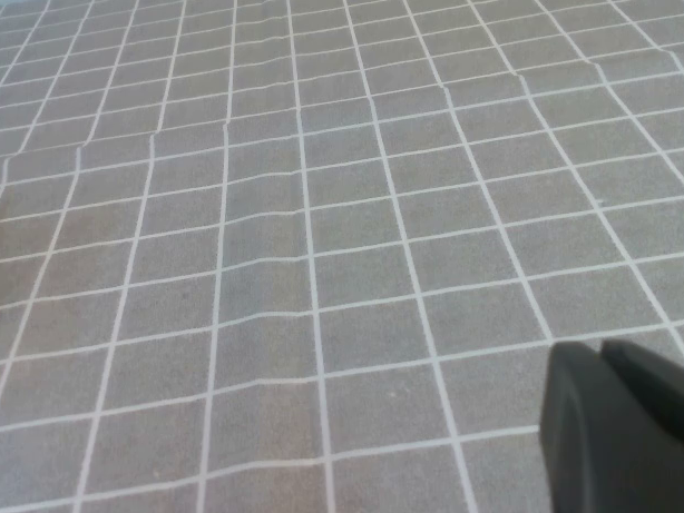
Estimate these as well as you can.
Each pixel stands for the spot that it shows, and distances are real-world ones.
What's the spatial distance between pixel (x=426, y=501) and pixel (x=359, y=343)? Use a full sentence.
Going straight from pixel (x=426, y=501) to pixel (x=359, y=343) covers 8.1 cm.
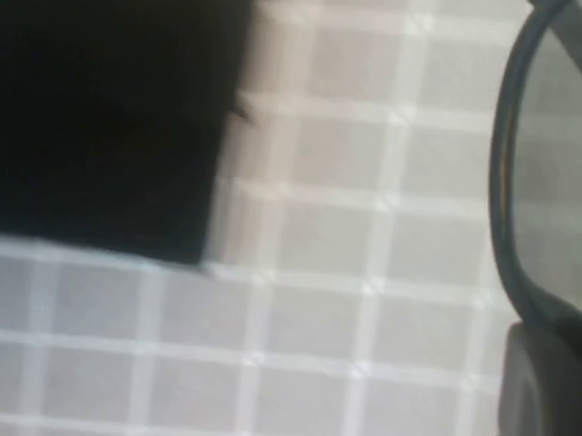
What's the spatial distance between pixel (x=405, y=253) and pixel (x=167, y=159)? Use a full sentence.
Going straight from pixel (x=405, y=253) to pixel (x=167, y=159) covers 10.9 cm.
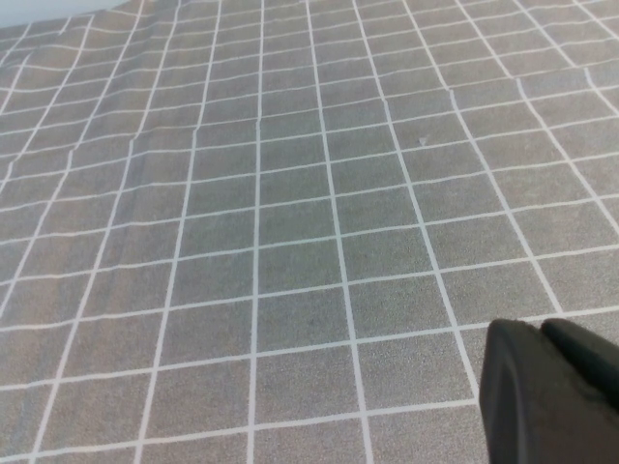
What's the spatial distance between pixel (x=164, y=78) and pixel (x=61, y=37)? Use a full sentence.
Going straight from pixel (x=164, y=78) to pixel (x=61, y=37) covers 20.4 cm.
